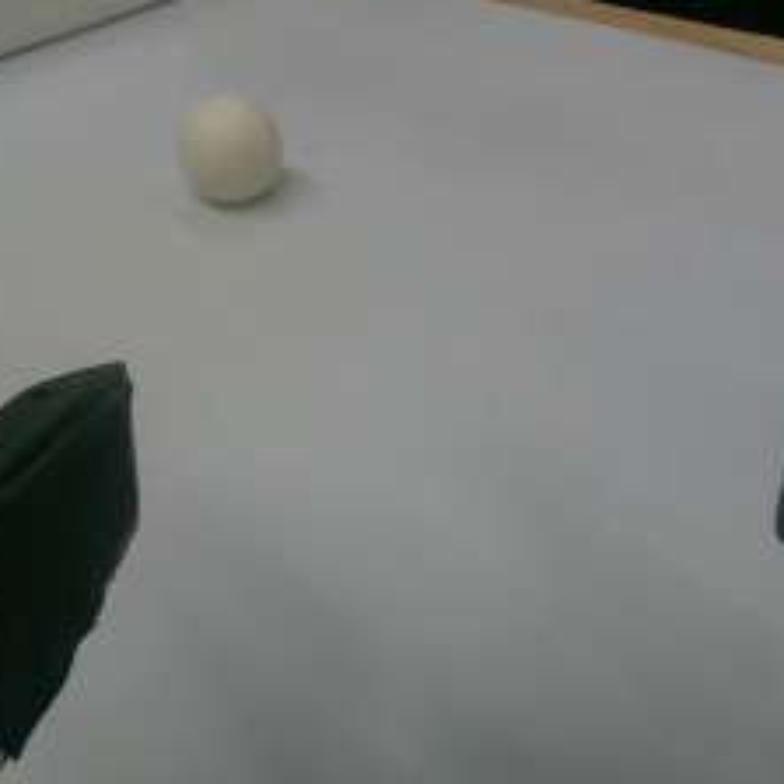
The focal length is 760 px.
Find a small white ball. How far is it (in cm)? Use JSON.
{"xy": [229, 131], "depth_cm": 28.0}
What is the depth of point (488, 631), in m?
0.17
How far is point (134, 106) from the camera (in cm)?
37.5
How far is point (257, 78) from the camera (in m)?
0.40
